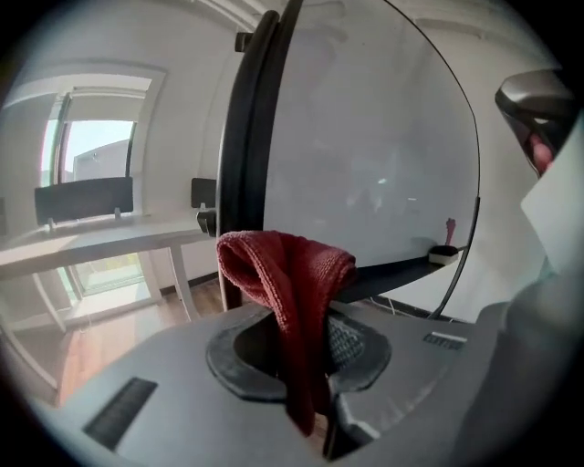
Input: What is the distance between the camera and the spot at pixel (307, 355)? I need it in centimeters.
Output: It's roughly 7.5 cm from the lens.
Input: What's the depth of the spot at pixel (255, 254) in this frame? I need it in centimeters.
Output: 8.4 cm or so.
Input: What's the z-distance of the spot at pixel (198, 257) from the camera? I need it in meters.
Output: Looks like 1.199 m.
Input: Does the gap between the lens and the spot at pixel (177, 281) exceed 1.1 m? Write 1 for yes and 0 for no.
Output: 0
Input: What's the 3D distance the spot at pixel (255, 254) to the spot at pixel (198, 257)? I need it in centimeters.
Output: Close to 145.8 cm.
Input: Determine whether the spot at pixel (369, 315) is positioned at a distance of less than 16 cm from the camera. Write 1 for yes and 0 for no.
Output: 1
